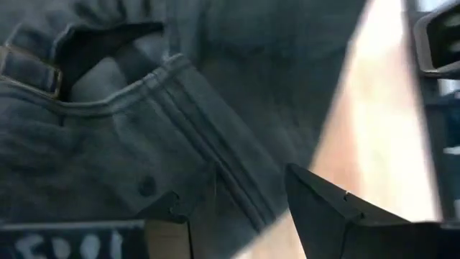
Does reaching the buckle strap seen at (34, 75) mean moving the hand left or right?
Left.
